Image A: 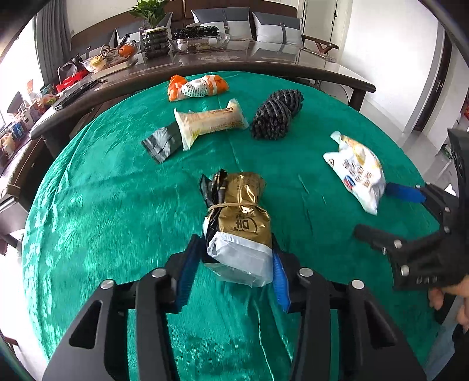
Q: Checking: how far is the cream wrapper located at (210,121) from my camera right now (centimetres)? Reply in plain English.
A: Looking through the camera, the cream wrapper located at (210,121) is about 18.2 centimeters away.
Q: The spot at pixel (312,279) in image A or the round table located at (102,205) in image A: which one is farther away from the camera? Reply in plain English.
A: Looking at the spot at pixel (312,279) in image A and the round table located at (102,205) in image A, the one further back is the round table located at (102,205) in image A.
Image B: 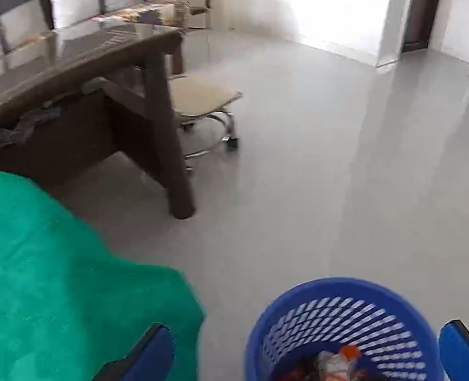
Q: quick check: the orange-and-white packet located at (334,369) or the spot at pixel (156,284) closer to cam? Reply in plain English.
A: Depth-wise, of the orange-and-white packet located at (334,369) and the spot at pixel (156,284), the nearer is the spot at pixel (156,284).
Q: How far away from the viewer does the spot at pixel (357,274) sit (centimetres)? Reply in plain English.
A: The spot at pixel (357,274) lies at roughly 71.7 centimeters from the camera.
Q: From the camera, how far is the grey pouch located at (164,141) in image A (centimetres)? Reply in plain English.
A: Along the camera's viewing axis, the grey pouch located at (164,141) in image A is 18.8 centimeters out.
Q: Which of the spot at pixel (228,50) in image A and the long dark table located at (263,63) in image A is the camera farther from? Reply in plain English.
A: Between the spot at pixel (228,50) in image A and the long dark table located at (263,63) in image A, the greater distance from the camera belongs to the spot at pixel (228,50) in image A.
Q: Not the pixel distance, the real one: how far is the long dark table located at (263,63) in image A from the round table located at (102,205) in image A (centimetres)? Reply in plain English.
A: As the crow flies, the long dark table located at (263,63) in image A to the round table located at (102,205) in image A is 48.3 centimeters.
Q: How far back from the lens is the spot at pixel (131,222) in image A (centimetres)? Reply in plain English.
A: Judging by eye, the spot at pixel (131,222) in image A is 13.7 centimeters from the camera.
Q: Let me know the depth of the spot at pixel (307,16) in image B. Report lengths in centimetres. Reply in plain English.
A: Looking through the camera, the spot at pixel (307,16) in image B is about 211.4 centimeters away.
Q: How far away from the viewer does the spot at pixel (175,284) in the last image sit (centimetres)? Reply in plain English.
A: The spot at pixel (175,284) in the last image has a depth from the camera of 26.9 centimeters.
